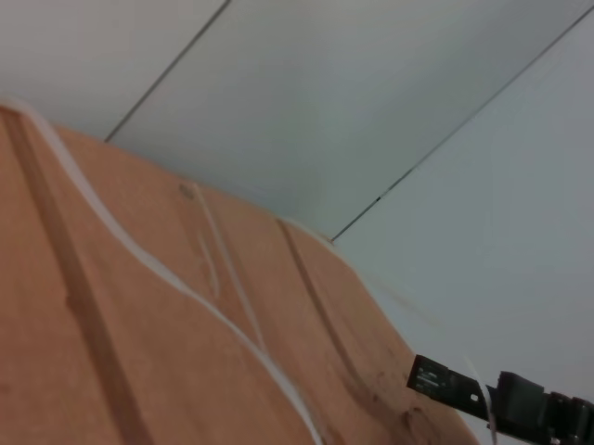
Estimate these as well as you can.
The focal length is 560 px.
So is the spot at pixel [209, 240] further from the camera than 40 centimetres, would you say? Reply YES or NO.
NO

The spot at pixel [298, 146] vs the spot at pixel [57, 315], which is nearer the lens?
Of the spot at pixel [298, 146] and the spot at pixel [57, 315], the shallower in depth is the spot at pixel [57, 315].

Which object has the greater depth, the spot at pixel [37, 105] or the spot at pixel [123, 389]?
When the spot at pixel [37, 105] and the spot at pixel [123, 389] are compared by camera distance, the farther is the spot at pixel [37, 105].

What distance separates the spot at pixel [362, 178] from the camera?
As far as I can tell, the spot at pixel [362, 178] is 76.0 centimetres from the camera.

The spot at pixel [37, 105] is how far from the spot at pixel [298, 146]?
The distance from the spot at pixel [298, 146] to the spot at pixel [37, 105] is 29.3 centimetres.

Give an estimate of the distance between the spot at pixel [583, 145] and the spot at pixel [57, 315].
The segment joining the spot at pixel [583, 145] and the spot at pixel [57, 315] has a length of 65.6 centimetres.

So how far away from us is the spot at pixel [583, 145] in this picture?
The spot at pixel [583, 145] has a depth from the camera of 67.9 centimetres.

